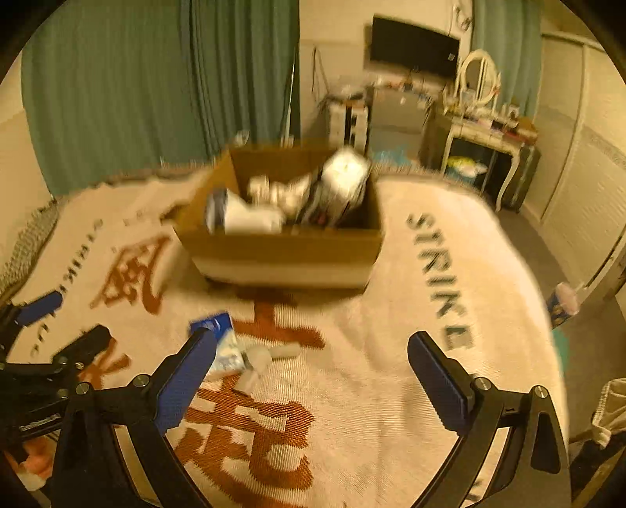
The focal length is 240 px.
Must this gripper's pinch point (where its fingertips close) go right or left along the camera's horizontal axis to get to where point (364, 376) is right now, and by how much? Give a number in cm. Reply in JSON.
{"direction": "right", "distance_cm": 5.4}

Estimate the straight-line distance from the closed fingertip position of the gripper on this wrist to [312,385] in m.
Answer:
0.136

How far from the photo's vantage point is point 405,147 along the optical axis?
1526mm

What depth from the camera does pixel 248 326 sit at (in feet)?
0.900

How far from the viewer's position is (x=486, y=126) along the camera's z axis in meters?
1.259

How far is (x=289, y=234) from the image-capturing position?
0.214 meters

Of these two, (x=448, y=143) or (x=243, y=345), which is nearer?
(x=243, y=345)

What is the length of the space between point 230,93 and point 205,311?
210.0 centimetres

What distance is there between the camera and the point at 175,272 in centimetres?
31.8

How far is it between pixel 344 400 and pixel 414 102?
1768mm

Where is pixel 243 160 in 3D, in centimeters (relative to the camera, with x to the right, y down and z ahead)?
(-10.8, -15.9, 34.5)

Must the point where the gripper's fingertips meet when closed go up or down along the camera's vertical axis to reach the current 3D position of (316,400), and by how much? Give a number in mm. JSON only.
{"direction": "down", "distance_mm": 105}

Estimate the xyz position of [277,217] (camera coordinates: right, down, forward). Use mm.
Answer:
(-43, -54, 291)

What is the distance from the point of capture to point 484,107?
134.8 cm

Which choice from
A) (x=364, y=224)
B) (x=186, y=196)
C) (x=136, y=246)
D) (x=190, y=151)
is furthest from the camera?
(x=190, y=151)

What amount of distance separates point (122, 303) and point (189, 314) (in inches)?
5.41

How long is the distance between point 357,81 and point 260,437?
1943mm

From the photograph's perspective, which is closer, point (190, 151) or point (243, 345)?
point (243, 345)

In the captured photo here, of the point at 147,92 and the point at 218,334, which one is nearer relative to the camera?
the point at 218,334

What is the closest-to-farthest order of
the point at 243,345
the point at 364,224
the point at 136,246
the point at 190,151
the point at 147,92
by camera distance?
the point at 243,345
the point at 364,224
the point at 136,246
the point at 147,92
the point at 190,151

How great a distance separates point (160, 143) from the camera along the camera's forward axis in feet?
4.185

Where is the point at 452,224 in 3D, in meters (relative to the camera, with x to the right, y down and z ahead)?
(0.233, -0.063, 0.351)

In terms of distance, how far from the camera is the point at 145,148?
113.5 cm

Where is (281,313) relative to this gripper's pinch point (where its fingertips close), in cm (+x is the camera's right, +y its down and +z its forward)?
(-3.8, 2.6, 15.7)

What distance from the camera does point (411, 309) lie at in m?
0.268

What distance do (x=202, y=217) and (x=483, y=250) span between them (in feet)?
1.353

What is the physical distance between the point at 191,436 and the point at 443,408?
237 millimetres
